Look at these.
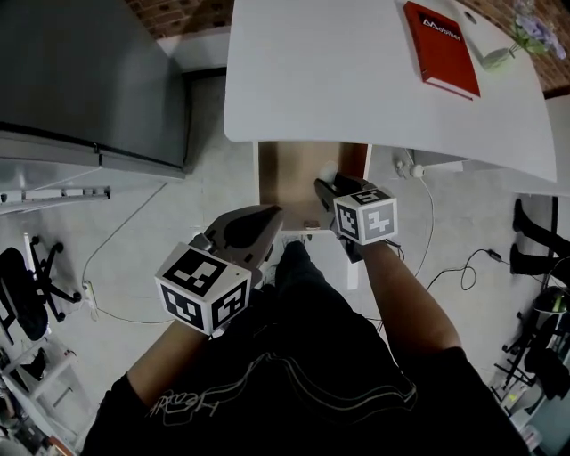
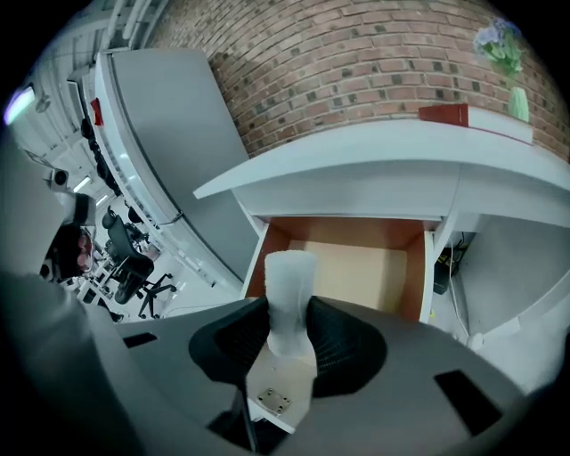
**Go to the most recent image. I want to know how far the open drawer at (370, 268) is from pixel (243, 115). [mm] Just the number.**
991

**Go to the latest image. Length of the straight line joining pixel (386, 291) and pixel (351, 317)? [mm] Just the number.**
248

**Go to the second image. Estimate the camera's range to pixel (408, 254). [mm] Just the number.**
214

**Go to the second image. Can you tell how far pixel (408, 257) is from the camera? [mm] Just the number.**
212

